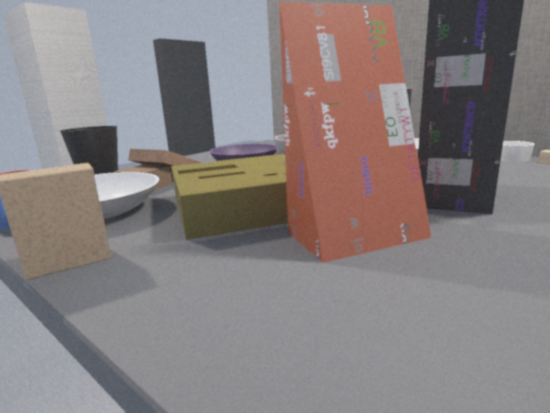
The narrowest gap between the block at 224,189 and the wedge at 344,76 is 22 millimeters.
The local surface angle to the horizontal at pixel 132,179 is 54 degrees.
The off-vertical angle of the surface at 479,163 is 0 degrees.
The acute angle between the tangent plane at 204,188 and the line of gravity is 89 degrees.
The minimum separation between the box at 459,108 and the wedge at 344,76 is 44 millimeters.
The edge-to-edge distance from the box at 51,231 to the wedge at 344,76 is 158 millimeters.
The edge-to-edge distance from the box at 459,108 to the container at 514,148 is 166 millimeters.
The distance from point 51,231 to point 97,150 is 324 millimeters.
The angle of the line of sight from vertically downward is 72 degrees.
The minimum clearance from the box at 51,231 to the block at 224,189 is 65 millimeters.
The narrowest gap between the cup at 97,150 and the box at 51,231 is 282 millimeters.
